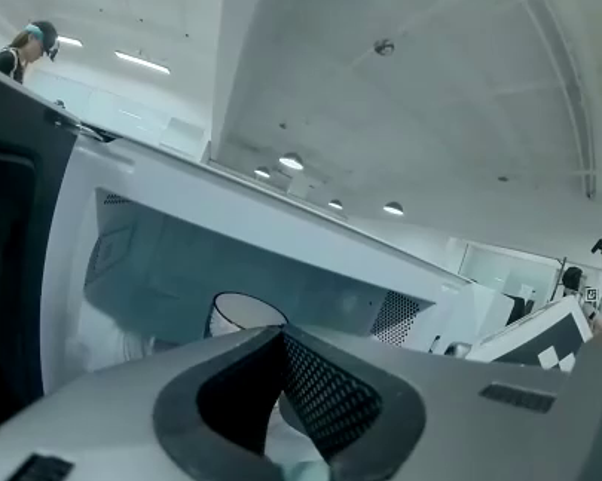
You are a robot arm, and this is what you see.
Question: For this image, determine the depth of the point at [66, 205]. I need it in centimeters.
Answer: 8.0 centimeters

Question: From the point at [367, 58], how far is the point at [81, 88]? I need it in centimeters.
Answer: 528.1 centimeters

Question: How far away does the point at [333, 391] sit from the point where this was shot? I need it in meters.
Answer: 0.074 meters

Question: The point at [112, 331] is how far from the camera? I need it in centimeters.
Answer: 19.1 centimeters

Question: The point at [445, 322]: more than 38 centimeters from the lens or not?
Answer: nope

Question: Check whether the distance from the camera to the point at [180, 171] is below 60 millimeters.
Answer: nope

